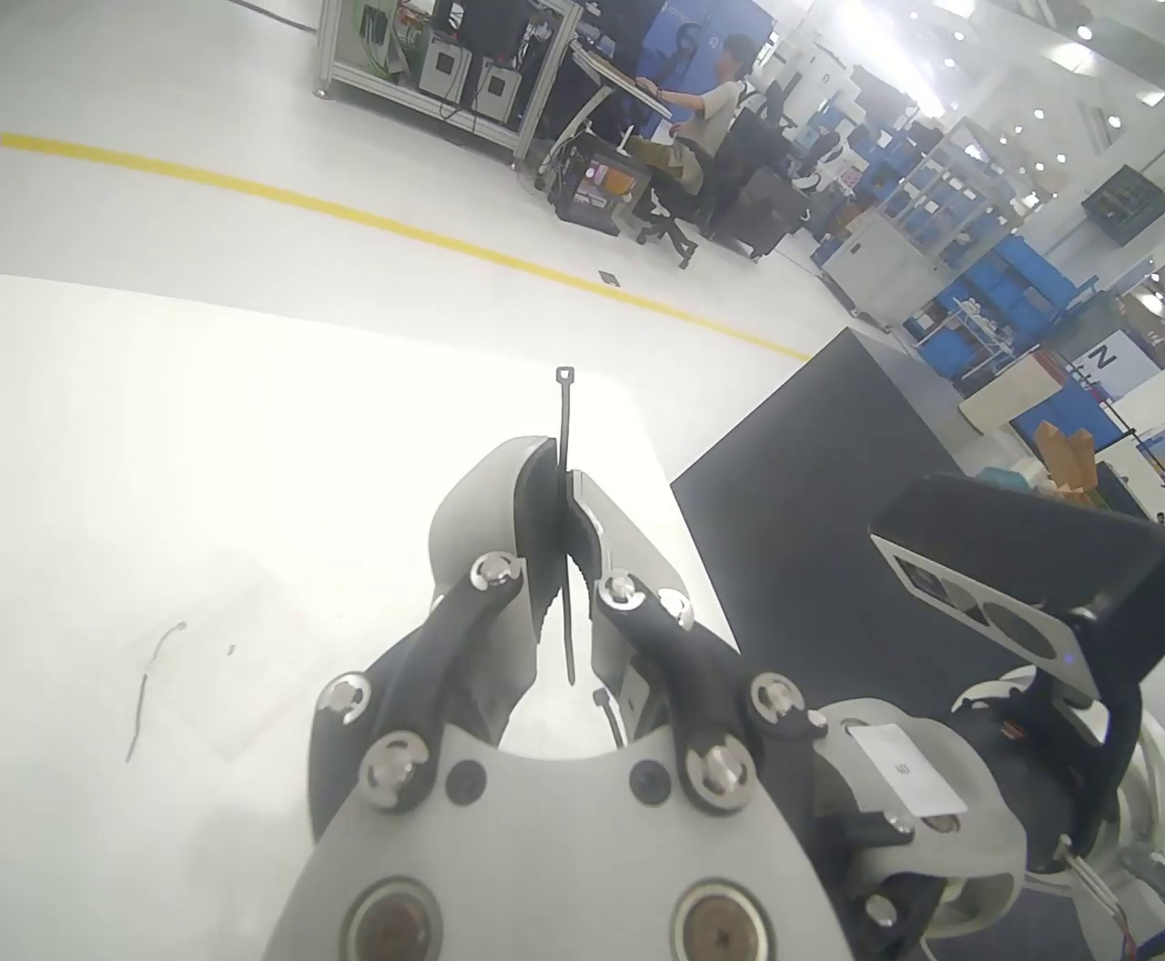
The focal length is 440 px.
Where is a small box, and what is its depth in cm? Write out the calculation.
Pixel: (442, 61)
Opposite edges: (422, 60), (468, 71)
Size in pixels = sqrt((468 - 422)**2 + (71 - 60)**2) = 47 px
Actual size ~ 25.3 cm
Distance = focal length * actual size / size in pixels = 440 * 25.3 / 47 = 236.9 cm
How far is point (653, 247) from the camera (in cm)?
309.0
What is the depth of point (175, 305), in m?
0.443
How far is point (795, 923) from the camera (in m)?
0.045
